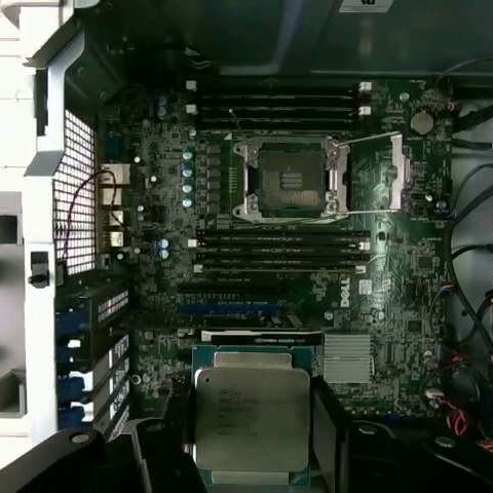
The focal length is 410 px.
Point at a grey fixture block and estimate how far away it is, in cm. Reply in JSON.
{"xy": [8, 389], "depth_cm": 36.3}
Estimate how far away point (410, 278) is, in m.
0.362
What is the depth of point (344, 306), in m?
0.364
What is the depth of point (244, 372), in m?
0.148
